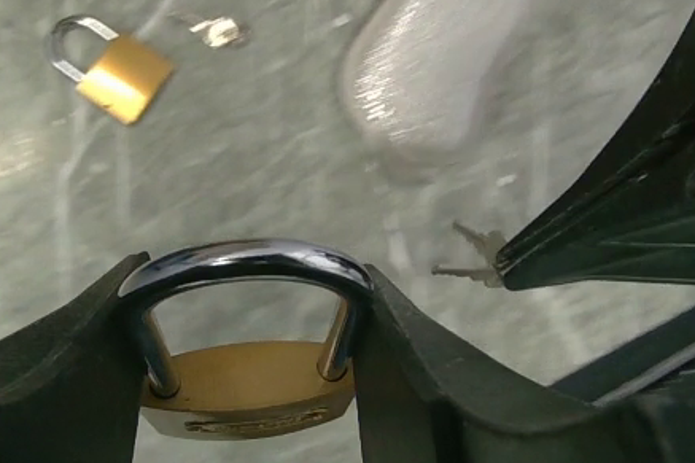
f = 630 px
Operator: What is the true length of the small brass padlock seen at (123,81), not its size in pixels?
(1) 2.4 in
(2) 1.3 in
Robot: 1
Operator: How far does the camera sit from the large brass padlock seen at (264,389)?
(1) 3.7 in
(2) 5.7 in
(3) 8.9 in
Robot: 2
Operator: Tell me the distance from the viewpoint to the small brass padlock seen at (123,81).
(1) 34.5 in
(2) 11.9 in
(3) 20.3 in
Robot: 2
